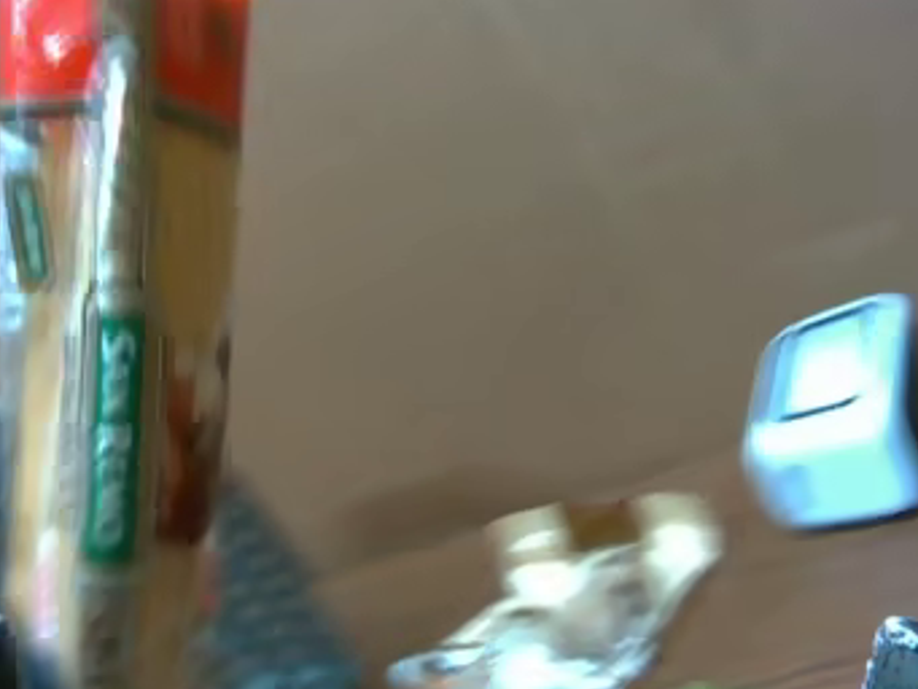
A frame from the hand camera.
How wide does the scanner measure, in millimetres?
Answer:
92 mm
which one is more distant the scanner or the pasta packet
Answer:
the scanner
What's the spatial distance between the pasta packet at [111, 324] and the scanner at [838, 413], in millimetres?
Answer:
422 mm
